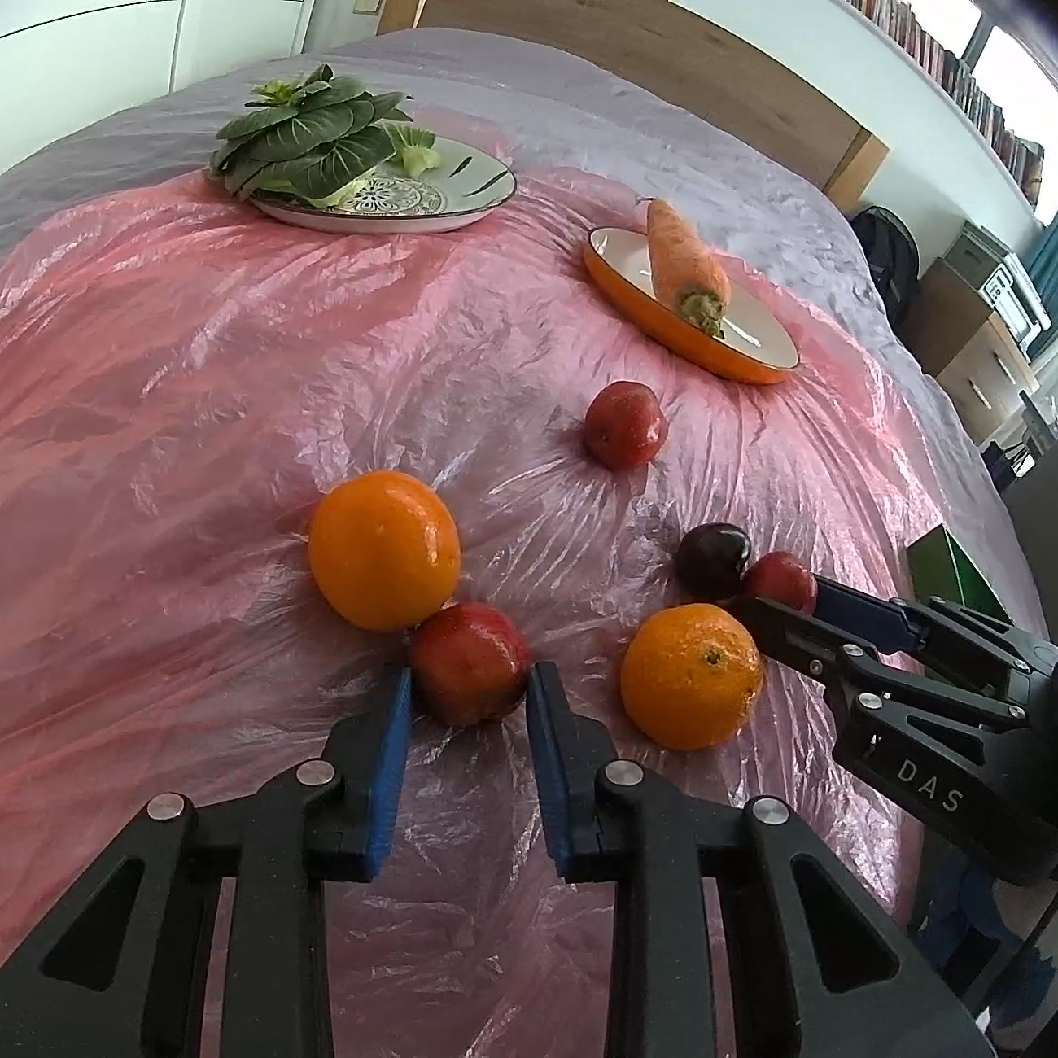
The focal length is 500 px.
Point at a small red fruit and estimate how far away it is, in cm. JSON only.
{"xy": [469, 660], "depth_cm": 11.5}
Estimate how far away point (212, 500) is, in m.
0.124
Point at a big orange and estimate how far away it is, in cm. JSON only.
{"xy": [385, 549], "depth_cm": 11.6}
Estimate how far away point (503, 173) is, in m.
0.289
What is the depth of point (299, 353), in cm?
15.7
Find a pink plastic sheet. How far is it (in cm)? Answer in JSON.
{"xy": [136, 406], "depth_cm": 12.8}
